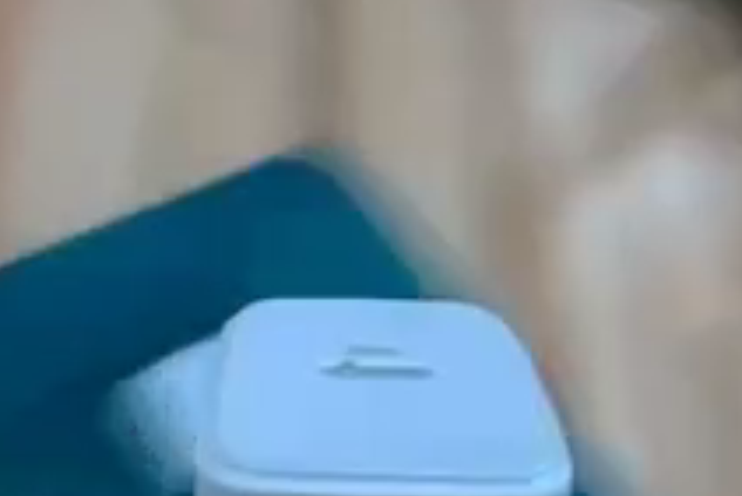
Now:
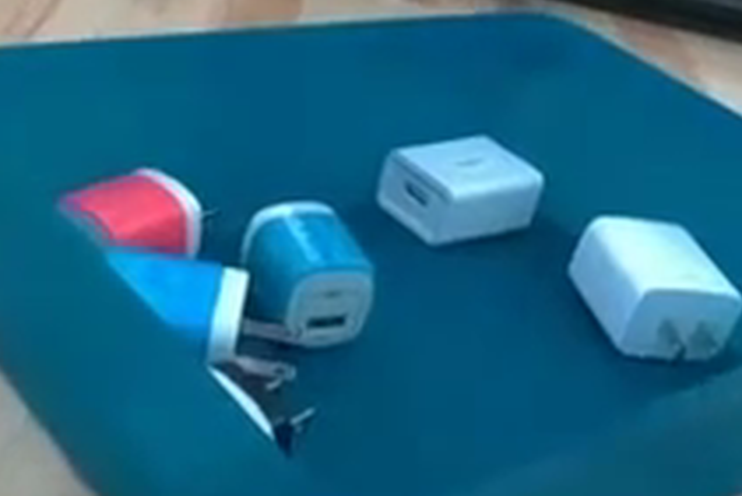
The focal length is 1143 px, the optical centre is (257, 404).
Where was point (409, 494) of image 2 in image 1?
out of view
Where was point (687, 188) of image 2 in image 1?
hidden
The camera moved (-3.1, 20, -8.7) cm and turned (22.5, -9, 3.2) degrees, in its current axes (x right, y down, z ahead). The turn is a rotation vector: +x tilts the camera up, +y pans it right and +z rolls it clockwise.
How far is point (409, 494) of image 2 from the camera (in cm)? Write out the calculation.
In image 1: out of view, so can't triangulate
Depth by eye ≈ 30.2 cm
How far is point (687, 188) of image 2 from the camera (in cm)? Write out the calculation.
In image 1: hidden, so can't triangulate
Depth by eye ≈ 39.6 cm
